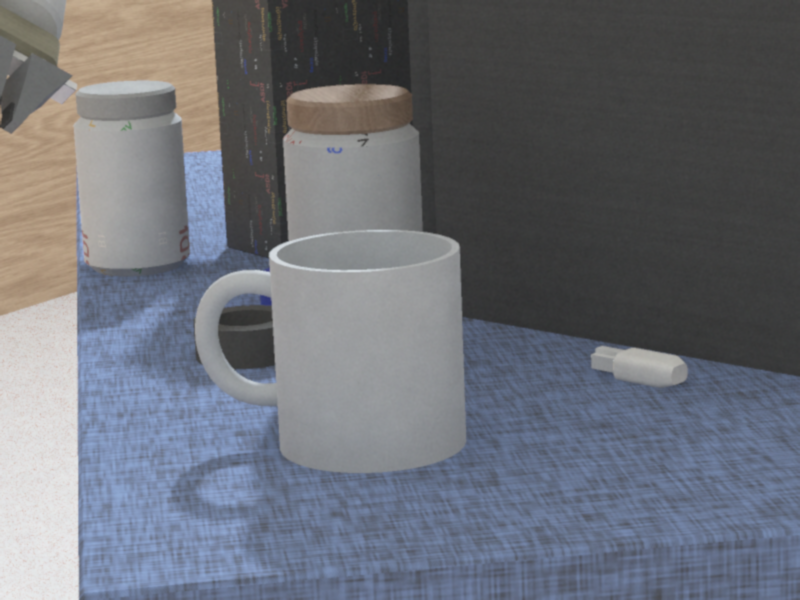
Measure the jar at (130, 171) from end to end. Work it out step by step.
Real size ≈ 11.2 cm
Edges: (124, 81), (137, 275)
Apparent size = sqrt((137 - 124)^2 + (275 - 81)^2) = 194 px
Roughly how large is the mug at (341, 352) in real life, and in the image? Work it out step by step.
Real size ≈ 11.4 cm
Edges: (200, 357), (462, 348)
Apparent size = sqrt((462 - 200)^2 + (357 - 348)^2) = 262 px
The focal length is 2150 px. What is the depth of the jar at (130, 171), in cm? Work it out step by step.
Depth = focal length * real size / apparent size = 2150 * 11.2 / 194 = 124.1 cm
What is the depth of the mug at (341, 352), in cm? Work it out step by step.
Depth = focal length * real size / apparent size = 2150 * 11.4 / 262 = 93.5 cm
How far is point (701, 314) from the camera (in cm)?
101.1
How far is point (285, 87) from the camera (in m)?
1.23
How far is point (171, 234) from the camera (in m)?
1.23
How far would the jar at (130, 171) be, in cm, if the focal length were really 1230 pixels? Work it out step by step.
Depth = focal length * real size / apparent size = 1230 * 11.2 / 194 = 71.0 cm
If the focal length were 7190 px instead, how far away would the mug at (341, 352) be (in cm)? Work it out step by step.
Depth = focal length * real size / apparent size = 7190 * 11.4 / 262 = 312.8 cm
